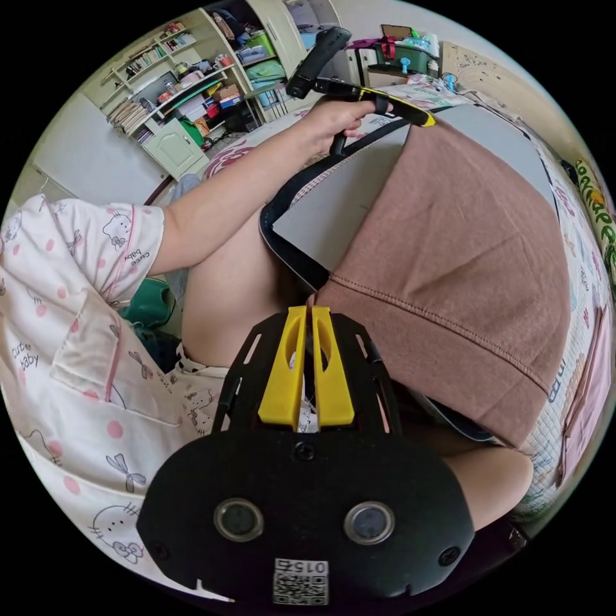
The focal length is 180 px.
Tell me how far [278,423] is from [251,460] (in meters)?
0.02

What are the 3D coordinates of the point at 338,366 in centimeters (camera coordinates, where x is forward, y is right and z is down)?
(7.8, 1.3, 2.4)

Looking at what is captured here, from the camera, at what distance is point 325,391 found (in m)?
0.07

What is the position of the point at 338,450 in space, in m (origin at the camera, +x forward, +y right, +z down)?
(0.044, 0.009, 0.040)

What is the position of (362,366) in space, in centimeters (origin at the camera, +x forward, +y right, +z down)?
(7.7, 2.4, 2.4)

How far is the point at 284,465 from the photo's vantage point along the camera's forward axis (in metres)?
0.04

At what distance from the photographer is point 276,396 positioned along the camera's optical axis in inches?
2.61

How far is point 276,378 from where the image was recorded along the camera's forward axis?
0.07m

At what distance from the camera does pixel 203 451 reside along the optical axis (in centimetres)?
4.1

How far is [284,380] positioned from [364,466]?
4.5 cm

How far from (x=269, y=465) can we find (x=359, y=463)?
1.01 inches

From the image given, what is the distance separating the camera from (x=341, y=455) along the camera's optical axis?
0.04 m

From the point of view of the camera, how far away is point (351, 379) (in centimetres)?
7.2

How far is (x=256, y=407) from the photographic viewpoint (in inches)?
2.43

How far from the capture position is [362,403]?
6.3 centimetres

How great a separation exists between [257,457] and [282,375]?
0.04m

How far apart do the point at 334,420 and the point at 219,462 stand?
0.136ft

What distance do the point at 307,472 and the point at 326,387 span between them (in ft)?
0.11
